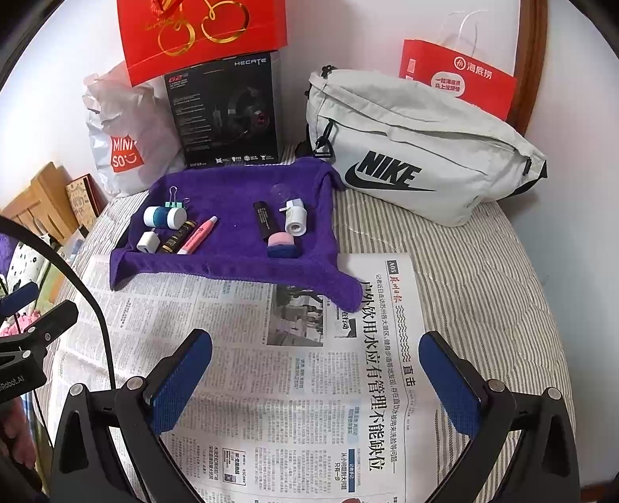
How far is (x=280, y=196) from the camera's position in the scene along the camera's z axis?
0.377m

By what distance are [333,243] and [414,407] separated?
0.207 meters

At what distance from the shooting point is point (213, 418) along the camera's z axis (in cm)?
18.6

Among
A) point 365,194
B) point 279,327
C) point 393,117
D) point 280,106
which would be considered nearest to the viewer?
point 279,327

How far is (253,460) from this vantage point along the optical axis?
0.529 feet

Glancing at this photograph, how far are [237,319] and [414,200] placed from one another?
302mm

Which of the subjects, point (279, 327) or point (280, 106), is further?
point (280, 106)

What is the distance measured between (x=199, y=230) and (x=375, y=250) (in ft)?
0.840

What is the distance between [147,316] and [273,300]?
0.176 metres

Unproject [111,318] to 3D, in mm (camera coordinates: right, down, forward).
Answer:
(-291, 93, 257)

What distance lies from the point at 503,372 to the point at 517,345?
51mm

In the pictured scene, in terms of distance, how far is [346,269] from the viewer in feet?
0.993

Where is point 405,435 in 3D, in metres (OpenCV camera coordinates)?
(0.092, 0.178, 0.172)

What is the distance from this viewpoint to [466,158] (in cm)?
27.3

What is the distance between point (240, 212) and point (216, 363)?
23.5cm

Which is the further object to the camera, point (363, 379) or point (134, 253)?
point (134, 253)

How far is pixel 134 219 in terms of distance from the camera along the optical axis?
1.113ft

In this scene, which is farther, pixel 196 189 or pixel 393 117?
pixel 196 189

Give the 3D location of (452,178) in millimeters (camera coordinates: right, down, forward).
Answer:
(200, -105, 288)

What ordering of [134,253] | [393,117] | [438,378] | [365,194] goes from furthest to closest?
[365,194] > [393,117] > [134,253] > [438,378]

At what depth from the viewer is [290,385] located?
0.698ft

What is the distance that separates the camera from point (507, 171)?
0.861ft

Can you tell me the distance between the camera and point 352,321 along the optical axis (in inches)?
10.21
